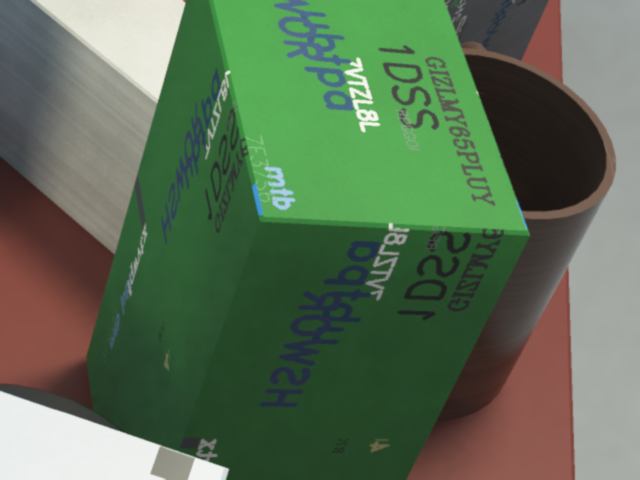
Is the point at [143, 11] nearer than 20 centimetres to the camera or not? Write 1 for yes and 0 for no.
0

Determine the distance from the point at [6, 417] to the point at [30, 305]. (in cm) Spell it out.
thirty centimetres

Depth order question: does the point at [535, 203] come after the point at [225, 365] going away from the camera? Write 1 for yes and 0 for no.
1

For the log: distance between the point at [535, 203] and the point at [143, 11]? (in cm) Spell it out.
fourteen centimetres

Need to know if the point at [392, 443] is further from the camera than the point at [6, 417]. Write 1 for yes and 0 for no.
1

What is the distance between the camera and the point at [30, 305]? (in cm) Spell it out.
fifty-eight centimetres

